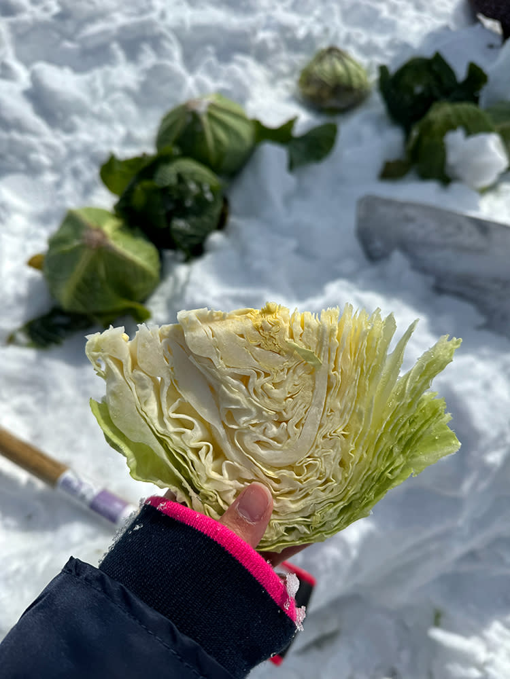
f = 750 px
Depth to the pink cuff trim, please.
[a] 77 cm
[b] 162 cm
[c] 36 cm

c

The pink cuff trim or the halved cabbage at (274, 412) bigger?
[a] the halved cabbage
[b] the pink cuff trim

a

